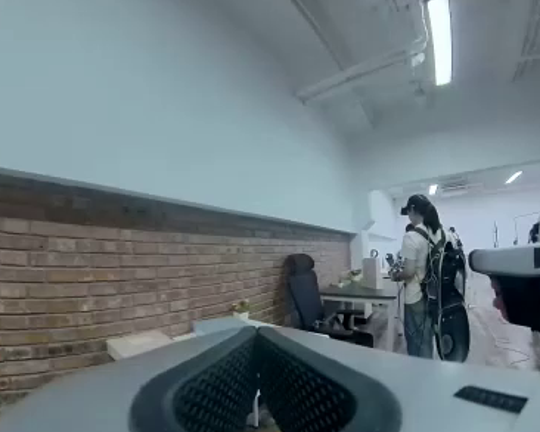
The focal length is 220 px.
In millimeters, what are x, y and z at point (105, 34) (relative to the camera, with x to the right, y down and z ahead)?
(-737, -844, 694)

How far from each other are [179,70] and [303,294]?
5.741 feet

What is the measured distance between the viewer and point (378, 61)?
5.458 feet

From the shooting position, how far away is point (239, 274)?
55.76 inches

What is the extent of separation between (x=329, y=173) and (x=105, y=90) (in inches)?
93.14

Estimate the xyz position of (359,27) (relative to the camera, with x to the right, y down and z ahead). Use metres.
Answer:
(0.935, -1.917, 1.803)

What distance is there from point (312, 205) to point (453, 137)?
2602mm

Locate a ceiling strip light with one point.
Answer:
(438,40)

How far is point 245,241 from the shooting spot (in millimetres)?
1505

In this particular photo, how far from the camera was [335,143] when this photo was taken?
9.988ft

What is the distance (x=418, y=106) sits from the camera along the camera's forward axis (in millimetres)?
3009

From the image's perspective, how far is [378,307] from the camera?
3.449 metres

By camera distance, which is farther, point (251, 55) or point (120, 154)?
point (251, 55)

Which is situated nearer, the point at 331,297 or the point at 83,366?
the point at 83,366

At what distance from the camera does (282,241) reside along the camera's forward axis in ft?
6.106

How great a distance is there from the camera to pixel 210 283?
1213mm

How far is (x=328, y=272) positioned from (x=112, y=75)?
2623mm

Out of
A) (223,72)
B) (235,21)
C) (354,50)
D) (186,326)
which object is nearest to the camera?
(186,326)
